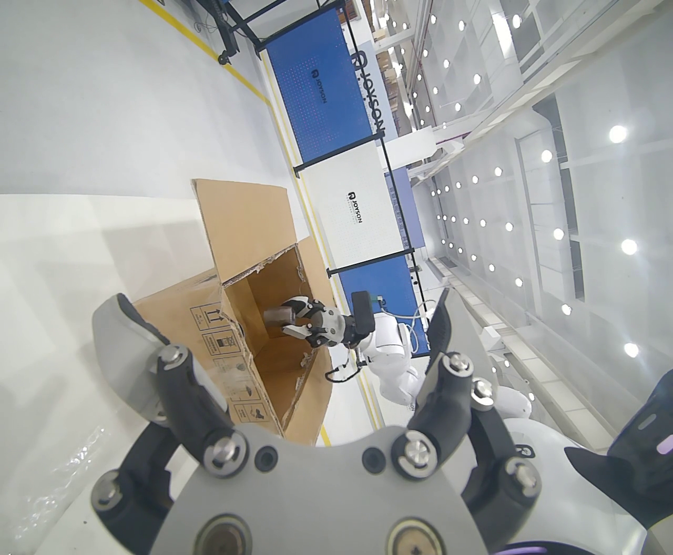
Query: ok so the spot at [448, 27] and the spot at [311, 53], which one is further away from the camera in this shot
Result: Probably the spot at [448, 27].
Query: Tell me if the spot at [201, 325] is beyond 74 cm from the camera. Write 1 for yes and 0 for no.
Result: 0
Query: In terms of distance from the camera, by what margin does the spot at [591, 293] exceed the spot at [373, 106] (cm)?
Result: About 94 cm further away.
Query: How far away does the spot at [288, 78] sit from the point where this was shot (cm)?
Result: It's roughly 297 cm from the lens.
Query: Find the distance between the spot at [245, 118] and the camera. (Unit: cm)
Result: About 227 cm.
